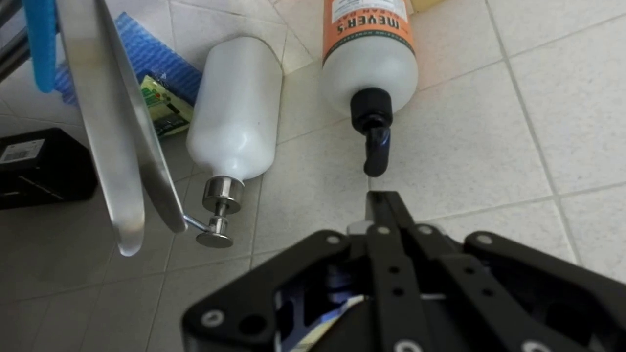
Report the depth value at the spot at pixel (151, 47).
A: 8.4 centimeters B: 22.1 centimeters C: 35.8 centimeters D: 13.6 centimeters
C
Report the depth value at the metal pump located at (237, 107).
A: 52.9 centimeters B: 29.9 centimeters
B
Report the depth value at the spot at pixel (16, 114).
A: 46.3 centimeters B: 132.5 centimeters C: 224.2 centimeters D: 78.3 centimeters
A
